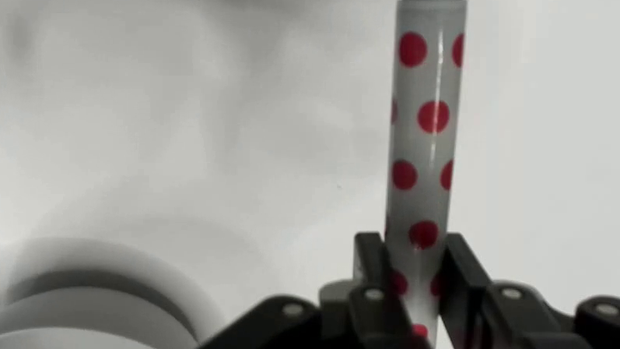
Verify: the marker at (x=428, y=117) has smaller depth from the camera than the point at (x=313, y=194). Reply YES or NO.
YES

Range to the point at (x=560, y=201) (cm)?
37.0 cm.

What's the z-distance of the point at (x=422, y=198) from the camera (cm)?
Roughly 14.7 cm from the viewpoint.

Nearer to camera: the point at (x=347, y=140), or the point at (x=142, y=346)?
It's the point at (x=347, y=140).

Can you tell how far the point at (x=208, y=119) is from the camera (cm)?
31.9 cm or so.

Give me the range from the camera to the point at (x=600, y=100). Use cm.
It's roughly 33.3 cm from the lens.

What's the spatial distance between the point at (x=422, y=198) and the point at (x=313, y=194) (cm)?
About 20.7 cm.

